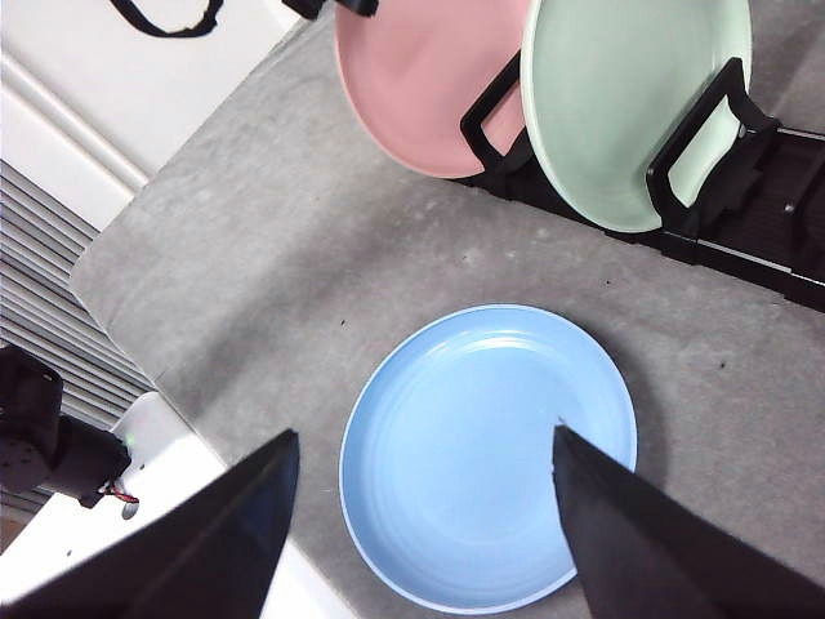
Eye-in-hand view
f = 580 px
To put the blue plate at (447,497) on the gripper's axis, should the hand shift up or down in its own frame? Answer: down
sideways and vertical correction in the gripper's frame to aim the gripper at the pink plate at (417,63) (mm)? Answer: left 5 mm and up 86 mm
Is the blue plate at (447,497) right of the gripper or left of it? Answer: right
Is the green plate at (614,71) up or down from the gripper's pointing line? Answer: up
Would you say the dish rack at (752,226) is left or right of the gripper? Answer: right
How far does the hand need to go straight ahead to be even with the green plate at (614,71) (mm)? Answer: about 295 mm
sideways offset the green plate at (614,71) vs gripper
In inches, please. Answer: right 4.8 in
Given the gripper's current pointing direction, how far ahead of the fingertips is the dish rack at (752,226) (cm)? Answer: about 27.0 cm
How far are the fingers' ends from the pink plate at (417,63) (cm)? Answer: about 42.5 cm
